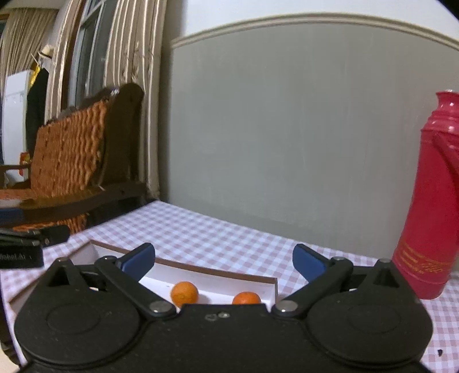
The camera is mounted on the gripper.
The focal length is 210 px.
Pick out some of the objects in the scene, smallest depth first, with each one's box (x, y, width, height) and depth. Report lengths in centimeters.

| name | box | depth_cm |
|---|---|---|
| orange fruit | [232, 292, 29, 12] | 25.3 |
| orange fruit | [170, 281, 29, 27] | 25.4 |
| white cardboard box | [10, 240, 268, 75] | 29.4 |
| beige curtain | [104, 0, 62, 198] | 59.9 |
| wooden chair | [0, 83, 146, 151] | 60.9 |

